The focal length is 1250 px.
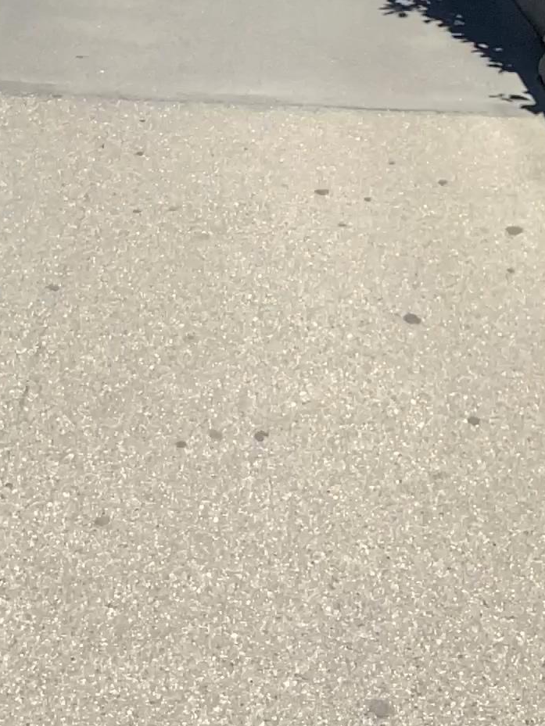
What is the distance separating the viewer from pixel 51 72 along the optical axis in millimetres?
3874

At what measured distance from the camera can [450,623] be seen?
6.27 ft

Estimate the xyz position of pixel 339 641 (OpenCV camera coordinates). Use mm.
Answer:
(96, 398, 1860)

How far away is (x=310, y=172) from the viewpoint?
337 cm

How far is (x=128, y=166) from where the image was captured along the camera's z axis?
3318mm

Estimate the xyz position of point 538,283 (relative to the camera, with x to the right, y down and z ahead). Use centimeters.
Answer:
(62, -19, 291)

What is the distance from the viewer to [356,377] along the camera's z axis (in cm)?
249

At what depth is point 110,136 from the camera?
3481 millimetres

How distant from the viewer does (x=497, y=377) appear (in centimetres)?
254

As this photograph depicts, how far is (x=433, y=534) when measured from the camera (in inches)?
82.1

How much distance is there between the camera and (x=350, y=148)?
3.53 meters

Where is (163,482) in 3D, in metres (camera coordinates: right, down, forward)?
(-0.19, 0.20, 2.15)

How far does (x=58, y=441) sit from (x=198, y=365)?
0.37 metres
